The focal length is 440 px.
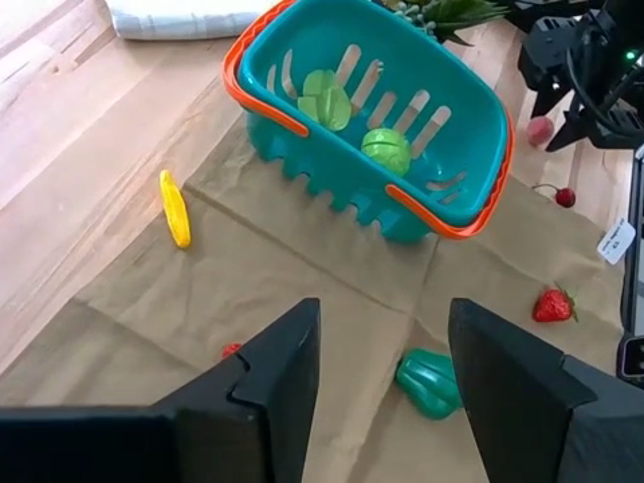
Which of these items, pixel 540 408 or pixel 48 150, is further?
pixel 48 150

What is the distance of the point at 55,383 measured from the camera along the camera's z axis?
284 mm

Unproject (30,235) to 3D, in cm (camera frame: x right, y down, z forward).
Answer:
(-20.3, -0.4, 31.7)

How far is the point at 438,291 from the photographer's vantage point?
394 millimetres

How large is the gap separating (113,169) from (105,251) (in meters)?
0.070

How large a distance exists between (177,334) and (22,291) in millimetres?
103

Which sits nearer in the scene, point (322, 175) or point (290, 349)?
point (290, 349)

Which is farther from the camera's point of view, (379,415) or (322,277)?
(322,277)

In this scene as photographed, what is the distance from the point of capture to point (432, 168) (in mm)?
443

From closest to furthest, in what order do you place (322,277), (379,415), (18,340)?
(18,340), (379,415), (322,277)

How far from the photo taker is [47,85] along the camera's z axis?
36.6cm

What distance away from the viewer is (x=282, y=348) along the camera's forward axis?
7.7 cm

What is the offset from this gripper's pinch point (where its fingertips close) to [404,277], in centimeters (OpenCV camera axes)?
(5.7, 1.2, 28.1)

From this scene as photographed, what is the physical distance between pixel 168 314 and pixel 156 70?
22.6 centimetres

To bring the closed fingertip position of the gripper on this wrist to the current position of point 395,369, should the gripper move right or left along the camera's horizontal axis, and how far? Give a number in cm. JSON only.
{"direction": "right", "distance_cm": 4.2}

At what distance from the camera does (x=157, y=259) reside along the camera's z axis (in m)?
0.334

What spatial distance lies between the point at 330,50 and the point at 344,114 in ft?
0.214

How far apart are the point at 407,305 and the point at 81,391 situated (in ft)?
0.819

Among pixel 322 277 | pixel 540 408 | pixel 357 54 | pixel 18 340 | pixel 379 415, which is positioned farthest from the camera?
pixel 357 54

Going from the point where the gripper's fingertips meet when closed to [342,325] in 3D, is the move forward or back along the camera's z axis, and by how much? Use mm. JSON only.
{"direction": "forward", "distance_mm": 246}

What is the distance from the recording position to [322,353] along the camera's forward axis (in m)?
0.340

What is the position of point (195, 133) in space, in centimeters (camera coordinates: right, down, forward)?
(-11.0, -9.4, 38.9)

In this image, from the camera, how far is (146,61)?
403mm

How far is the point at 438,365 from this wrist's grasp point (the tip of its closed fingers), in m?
0.250

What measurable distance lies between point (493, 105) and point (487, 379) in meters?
0.358

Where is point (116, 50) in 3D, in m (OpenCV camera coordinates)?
(-0.182, -0.170, 0.398)

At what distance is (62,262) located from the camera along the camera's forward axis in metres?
0.316
